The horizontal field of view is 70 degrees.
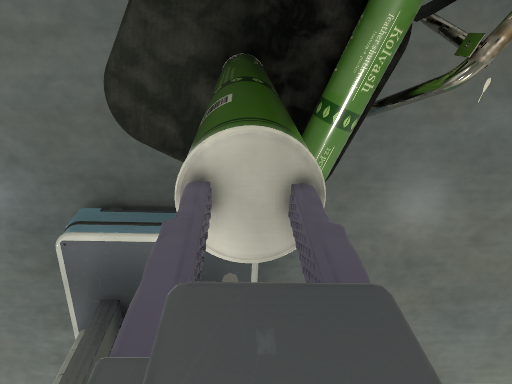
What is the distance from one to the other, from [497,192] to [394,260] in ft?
1.333

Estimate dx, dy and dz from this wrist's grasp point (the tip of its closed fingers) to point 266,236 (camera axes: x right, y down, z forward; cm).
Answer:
(0.8, 1.9, 1.0)

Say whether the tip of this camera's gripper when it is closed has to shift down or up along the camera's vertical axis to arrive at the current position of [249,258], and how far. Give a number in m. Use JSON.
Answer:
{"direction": "down", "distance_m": 0.031}

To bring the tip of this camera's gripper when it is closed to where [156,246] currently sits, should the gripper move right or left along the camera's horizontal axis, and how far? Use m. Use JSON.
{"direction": "left", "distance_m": 0.029}

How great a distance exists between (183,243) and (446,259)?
1423mm

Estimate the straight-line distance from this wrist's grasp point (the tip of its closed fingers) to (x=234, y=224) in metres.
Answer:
0.016

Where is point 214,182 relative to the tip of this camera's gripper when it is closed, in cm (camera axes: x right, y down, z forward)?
(-1.6, -0.7, -0.3)

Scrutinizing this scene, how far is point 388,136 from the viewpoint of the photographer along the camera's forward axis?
1118 millimetres

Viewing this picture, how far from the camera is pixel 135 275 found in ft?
3.375

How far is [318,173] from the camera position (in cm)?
16.5

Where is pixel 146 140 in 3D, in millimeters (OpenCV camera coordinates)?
(-189, -89, 625)

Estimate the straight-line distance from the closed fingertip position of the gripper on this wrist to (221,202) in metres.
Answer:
0.014

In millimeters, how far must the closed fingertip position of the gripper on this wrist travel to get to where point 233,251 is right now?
31

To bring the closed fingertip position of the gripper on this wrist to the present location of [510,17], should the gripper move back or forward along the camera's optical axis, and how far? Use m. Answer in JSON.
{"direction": "forward", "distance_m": 0.238}

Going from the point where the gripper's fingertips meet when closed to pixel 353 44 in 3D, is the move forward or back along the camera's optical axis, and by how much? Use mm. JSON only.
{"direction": "forward", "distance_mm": 357}

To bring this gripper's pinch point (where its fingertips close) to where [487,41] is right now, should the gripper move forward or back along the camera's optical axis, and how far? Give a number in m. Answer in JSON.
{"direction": "forward", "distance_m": 0.257}

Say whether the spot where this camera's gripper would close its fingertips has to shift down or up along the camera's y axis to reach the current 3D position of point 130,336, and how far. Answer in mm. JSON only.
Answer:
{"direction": "down", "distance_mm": 29}

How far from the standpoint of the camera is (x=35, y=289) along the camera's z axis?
4.279ft

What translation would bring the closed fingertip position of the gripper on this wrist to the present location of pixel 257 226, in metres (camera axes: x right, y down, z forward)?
(0.003, 0.014, 0.007)

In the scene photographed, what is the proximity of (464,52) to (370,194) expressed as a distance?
78.0 cm
